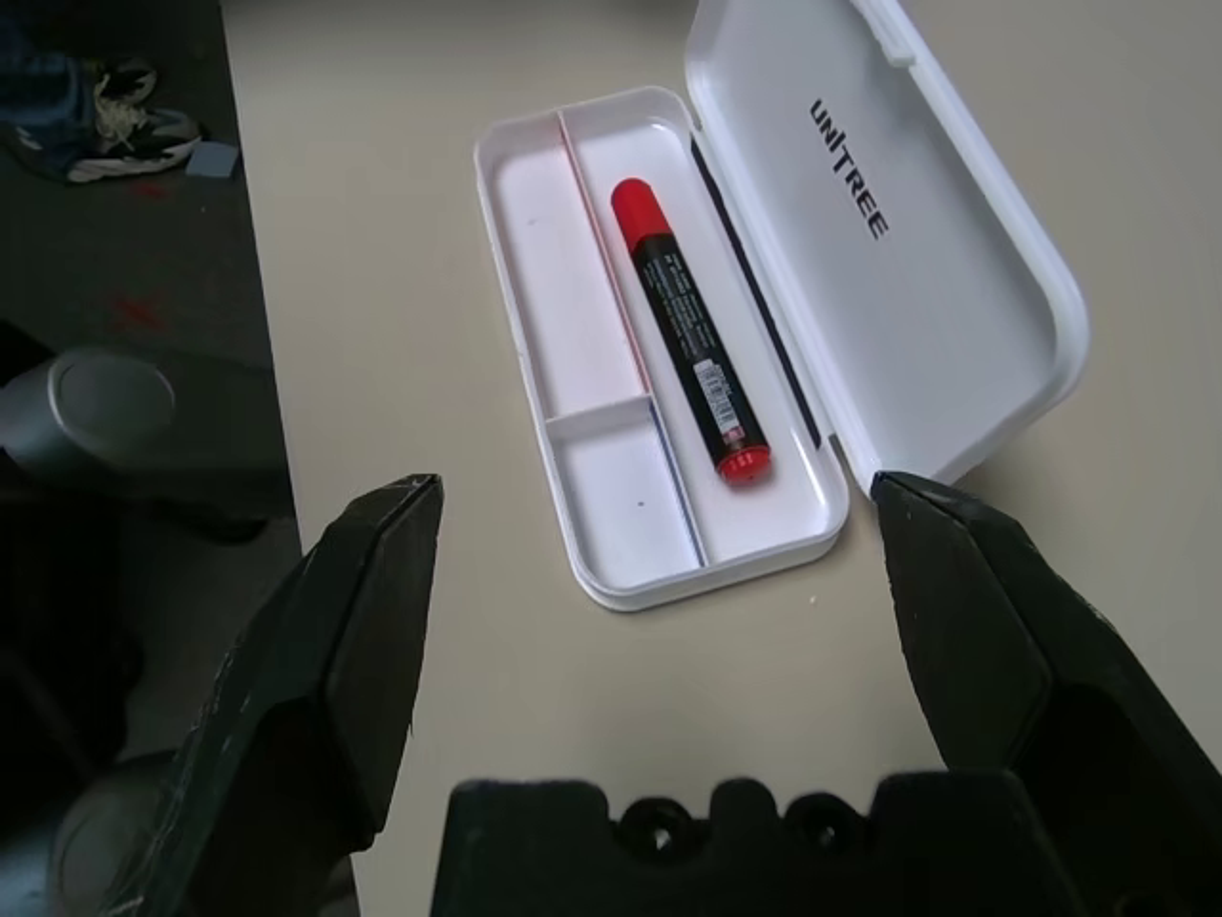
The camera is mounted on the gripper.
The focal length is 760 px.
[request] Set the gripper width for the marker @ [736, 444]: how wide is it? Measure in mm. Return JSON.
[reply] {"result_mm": 17}
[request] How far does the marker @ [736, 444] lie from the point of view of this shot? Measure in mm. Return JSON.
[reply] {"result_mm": 235}
